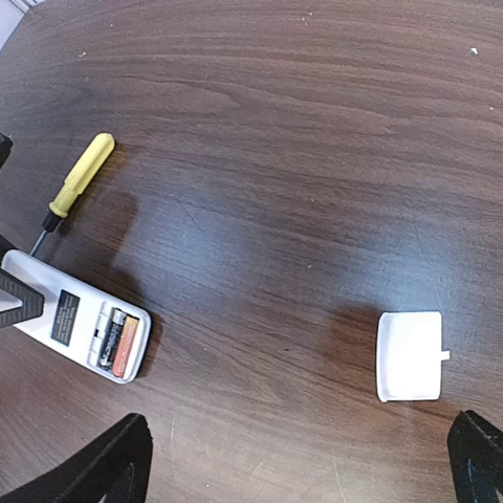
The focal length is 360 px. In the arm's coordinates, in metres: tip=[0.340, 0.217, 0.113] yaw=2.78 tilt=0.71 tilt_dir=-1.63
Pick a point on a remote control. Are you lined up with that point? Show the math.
Remote control: at (70, 315)
Spot straight below the gripper: (347, 391)
Error right in the image ≈ -0.175 m
Error up in the image ≈ 0.042 m
Image right, in the arm's axes = (cos(yaw), sin(yaw)) = (cos(2.78), sin(2.78)) = (-0.935, 0.354)
Image up, in the arm's axes = (-sin(yaw), cos(yaw)) = (-0.354, -0.935)
Move = error right × image right + error up × image up = -0.175 × (-0.935, 0.354) + 0.042 × (-0.354, -0.935) = (0.149, -0.101) m
Target = tip + move = (0.340, 0.217) + (0.149, -0.101) = (0.489, 0.116) m
Distance to move = √(0.149² + (-0.101)²) = 0.180 m
Lined up (within 0.02 m)? 0.180 ≥ 0.02, so no
